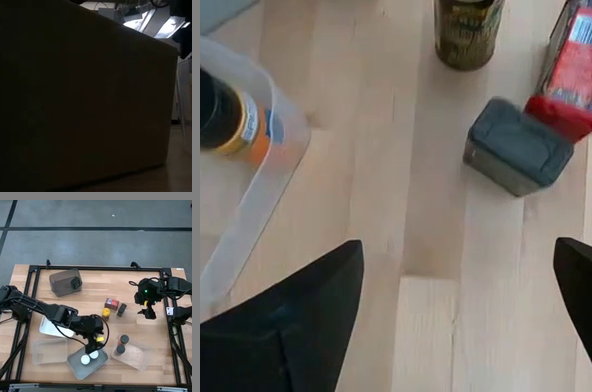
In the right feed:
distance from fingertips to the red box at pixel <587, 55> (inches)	7.1
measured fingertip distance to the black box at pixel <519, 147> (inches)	4.6
